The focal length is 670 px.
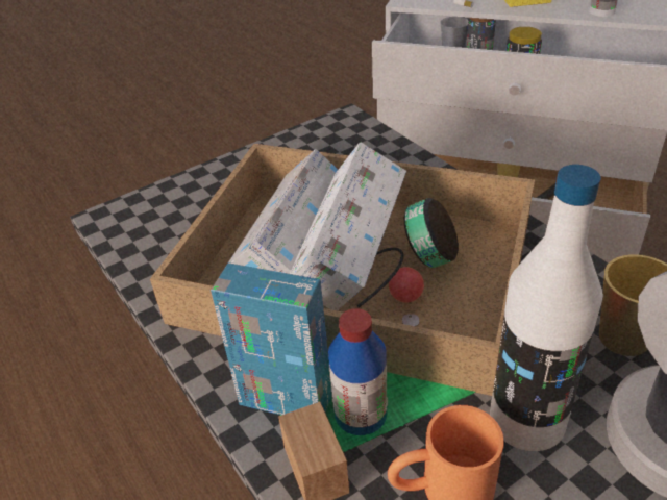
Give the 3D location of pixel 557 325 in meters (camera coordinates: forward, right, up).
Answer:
(0.544, 0.181, -0.061)

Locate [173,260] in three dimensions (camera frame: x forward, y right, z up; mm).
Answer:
(804, -191, -13)

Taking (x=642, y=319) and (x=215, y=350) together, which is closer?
(x=642, y=319)

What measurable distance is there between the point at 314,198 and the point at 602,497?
471mm

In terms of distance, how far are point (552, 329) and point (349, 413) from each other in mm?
221

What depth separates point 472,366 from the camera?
2.275 feet

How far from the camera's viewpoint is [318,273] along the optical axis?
2.435ft

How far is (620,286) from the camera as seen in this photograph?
75.1 cm

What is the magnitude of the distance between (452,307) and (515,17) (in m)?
1.090

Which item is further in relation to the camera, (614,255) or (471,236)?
(614,255)

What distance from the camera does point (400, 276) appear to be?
79.8cm

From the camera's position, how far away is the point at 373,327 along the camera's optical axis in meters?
0.704

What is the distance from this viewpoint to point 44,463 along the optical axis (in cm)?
172.9

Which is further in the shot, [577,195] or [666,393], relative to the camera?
[666,393]

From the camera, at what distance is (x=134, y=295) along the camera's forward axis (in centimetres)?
86.6

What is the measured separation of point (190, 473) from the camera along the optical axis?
5.511 ft

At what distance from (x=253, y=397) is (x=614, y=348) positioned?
398 mm
